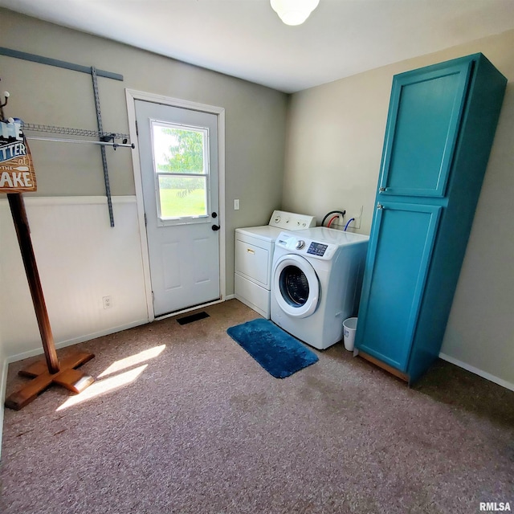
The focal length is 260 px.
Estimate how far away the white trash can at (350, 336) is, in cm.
224.6
